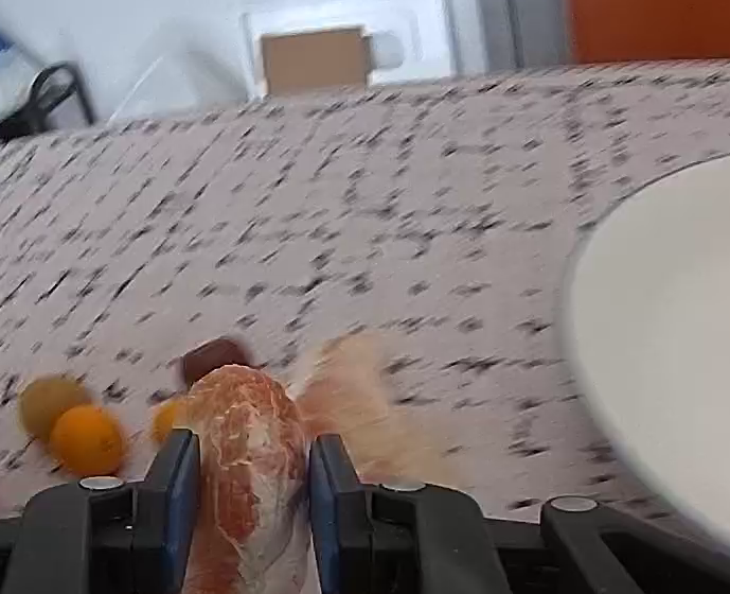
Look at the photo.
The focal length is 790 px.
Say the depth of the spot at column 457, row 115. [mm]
The camera is 447 mm from the spot at column 457, row 115.
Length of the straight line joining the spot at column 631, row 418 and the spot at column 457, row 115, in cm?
Close to 28.7 cm.
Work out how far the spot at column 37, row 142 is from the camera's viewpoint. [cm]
It's 56.1 cm away.
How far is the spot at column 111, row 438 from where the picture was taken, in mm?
Its depth is about 244 mm.
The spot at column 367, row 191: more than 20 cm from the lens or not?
Yes
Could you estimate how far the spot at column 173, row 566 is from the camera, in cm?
9.2 cm, roughly.
